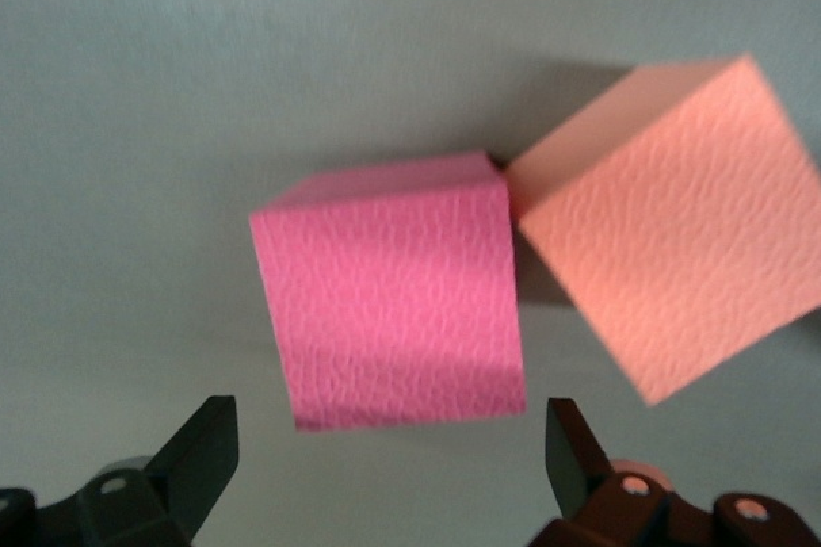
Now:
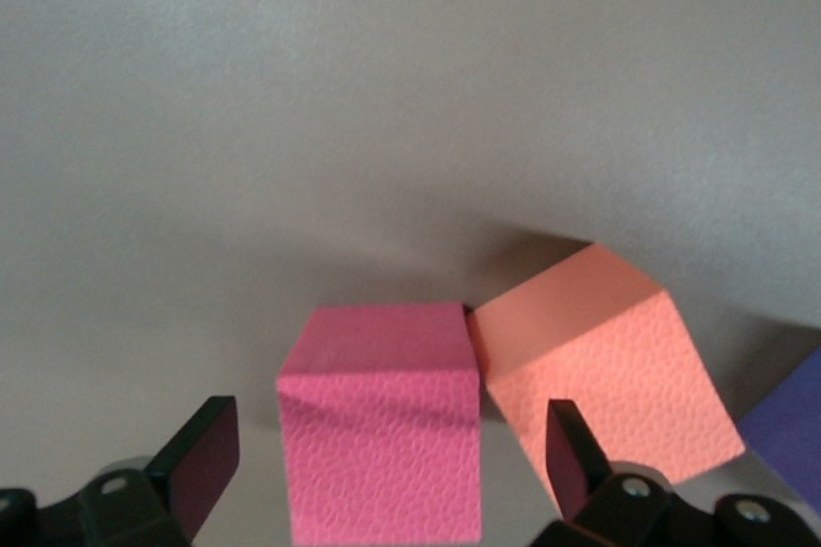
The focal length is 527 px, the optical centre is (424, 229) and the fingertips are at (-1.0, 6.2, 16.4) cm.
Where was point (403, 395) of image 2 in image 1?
[413, 226]
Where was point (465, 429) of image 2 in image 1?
[495, 265]
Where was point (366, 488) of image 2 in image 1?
[375, 352]
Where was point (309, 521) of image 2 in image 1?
[311, 401]
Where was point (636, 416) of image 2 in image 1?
[720, 240]
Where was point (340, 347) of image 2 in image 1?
[334, 189]
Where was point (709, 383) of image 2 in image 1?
[818, 182]
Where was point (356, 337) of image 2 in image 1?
[355, 182]
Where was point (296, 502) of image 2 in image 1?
[292, 377]
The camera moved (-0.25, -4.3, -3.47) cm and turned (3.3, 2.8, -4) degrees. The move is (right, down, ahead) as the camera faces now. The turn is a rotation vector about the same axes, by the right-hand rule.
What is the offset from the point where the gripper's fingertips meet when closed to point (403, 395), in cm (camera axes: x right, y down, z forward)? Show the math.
Match in image 1: (413, 226)
Lens distortion: small
Without the rotation = (413, 226) rotated by (-3.3, -2.8, 4) degrees = (386, 255)
Disparity in y = 255 - 395 = -140 px
Pixels from centre = 255 - 229 = 26 px
Depth = (focal length * move down - pixels from centre * move ahead) / disparity = (527 * (-4.3) - 26 * (-3.47)) / (-140) = (-2266.1 - (-90.22)) / (-140) = -2175.88 / (-140) = 15.5 cm
Right of the camera = (x - centre x) * depth / focal length = (403 - 424) * 15.5 / 527 = -0.6 cm
Down from the camera = (y - centre y) * depth / focal length = (395 - 229) * 15.5 / 527 = 4.9 cm
Offset = (right, down, depth) - fingertips = (-0.6, 4.9, 15.5) - (-1.0, 6.2, 16.4) = (0.4, -1.3, -0.9) cm
Between the fingers? maybe
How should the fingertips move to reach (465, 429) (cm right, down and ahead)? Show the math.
Match in image 1: (495, 265)
Lens distortion: small
Without the rotation = (495, 265) rotated by (-3.3, -2.8, 4) degrees = (466, 299)
Disparity in y = 299 - 429 = -130 px
Pixels from centre = 299 - 229 = 70 px
Depth = (focal length * move down - pixels from centre * move ahead) / disparity = (527 * (-4.3) - 70 * (-3.47)) / (-130) = (-2266.1 - (-242.9)) / (-130) = -2023.2 / (-130) = 15.6 cm
Right of the camera = (x - centre x) * depth / focal length = (465 - 424) * 15.6 / 527 = 1.2 cm
Down from the camera = (y - centre y) * depth / focal length = (429 - 229) * 15.6 / 527 = 5.9 cm
Offset = (right, down, depth) - fingertips = (1.2, 5.9, 15.6) - (-1.0, 6.2, 16.4) = (2.2, -0.3, -0.8) cm
Between the fingers? maybe
